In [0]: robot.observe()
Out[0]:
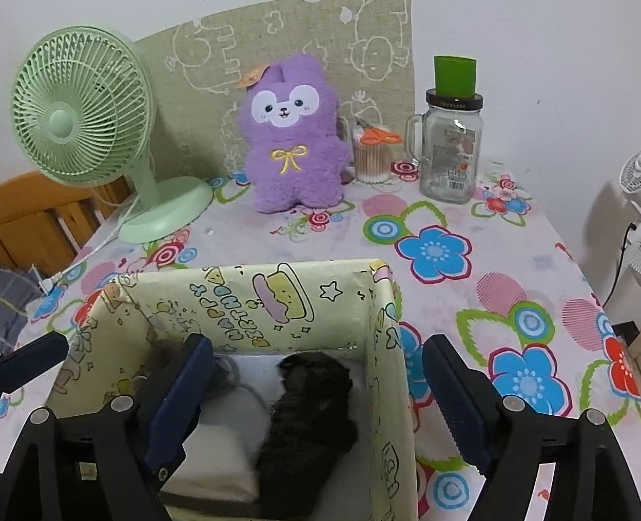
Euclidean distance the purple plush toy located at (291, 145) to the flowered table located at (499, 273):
27.9 cm
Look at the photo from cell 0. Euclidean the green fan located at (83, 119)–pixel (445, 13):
49.2 cm
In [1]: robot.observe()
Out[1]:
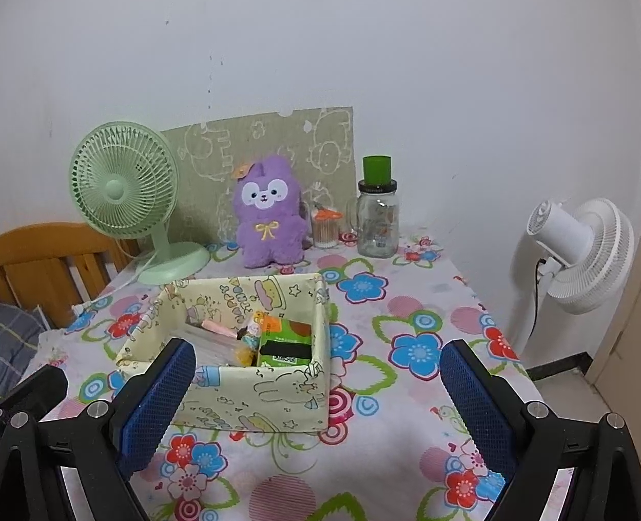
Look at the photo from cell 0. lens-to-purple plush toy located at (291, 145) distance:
36.8 cm
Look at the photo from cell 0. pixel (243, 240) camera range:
37.7 cm
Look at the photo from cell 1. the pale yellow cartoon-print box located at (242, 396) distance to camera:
24.0 cm
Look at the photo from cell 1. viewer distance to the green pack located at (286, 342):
30.4 cm
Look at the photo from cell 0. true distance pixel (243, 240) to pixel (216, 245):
3.6 cm
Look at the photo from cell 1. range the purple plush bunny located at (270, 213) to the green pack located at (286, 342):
32.6 cm
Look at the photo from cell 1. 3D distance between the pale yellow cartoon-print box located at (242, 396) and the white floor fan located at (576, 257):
71.3 cm
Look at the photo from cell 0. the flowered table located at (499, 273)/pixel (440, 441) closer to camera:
pixel (440, 441)
